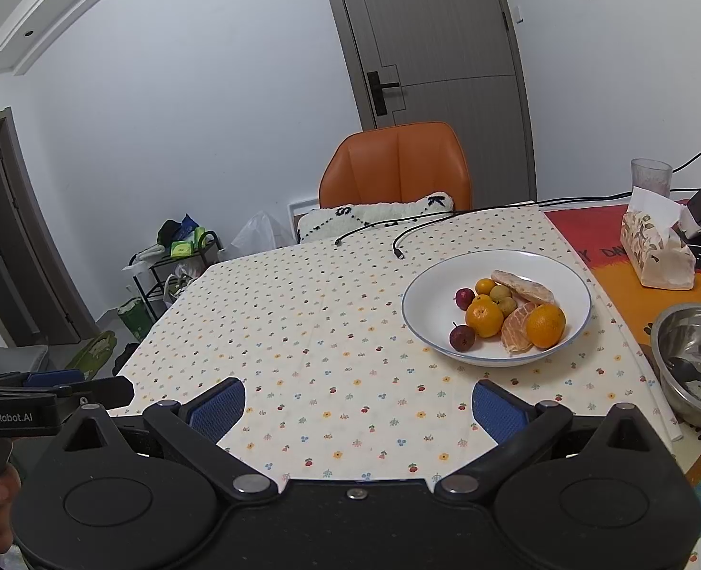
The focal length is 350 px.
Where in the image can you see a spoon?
[684, 371]

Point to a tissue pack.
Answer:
(656, 249)

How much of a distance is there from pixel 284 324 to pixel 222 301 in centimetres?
17.0

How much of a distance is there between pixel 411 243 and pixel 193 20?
6.245 feet

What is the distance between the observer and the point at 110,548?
3.2cm

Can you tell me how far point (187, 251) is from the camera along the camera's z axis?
189.1 cm

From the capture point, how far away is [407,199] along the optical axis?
102.9cm

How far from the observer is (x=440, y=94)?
1.566 m

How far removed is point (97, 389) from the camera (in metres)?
0.165

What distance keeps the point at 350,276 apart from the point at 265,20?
168.8 centimetres

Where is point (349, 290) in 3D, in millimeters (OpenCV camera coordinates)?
(-2, 7, 514)

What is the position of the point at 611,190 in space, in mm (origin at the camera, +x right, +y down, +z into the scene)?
(904, -337, 963)

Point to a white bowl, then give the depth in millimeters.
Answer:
[556,272], 366 millimeters

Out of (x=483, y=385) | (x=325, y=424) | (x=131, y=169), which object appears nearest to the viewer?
(x=483, y=385)

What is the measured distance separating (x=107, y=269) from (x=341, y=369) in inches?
106.37

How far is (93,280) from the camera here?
2364mm

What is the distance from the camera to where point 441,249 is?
0.558 metres

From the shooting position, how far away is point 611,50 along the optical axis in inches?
26.63

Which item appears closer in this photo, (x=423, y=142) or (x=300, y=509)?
(x=300, y=509)

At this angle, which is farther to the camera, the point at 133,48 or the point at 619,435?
the point at 133,48

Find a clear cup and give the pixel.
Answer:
[650, 175]
